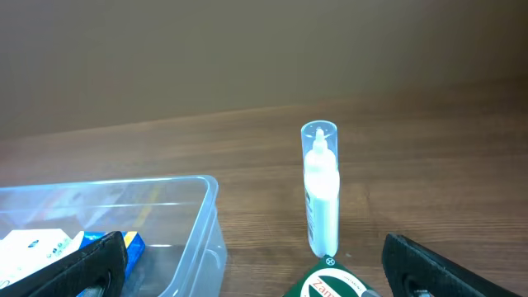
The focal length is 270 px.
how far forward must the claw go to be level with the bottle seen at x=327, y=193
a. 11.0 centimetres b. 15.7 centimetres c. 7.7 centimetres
a.
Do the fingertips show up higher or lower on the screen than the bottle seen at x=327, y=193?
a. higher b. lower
b.
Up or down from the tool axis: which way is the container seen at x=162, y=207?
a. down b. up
a.
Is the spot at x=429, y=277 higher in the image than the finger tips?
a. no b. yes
a.
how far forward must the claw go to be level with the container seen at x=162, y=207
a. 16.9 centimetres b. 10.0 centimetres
a.
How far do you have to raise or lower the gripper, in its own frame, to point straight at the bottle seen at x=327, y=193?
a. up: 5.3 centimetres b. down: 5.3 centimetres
b.
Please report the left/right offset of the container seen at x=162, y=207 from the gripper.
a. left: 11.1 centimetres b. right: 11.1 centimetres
a.
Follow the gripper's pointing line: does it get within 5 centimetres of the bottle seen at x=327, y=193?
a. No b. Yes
a.
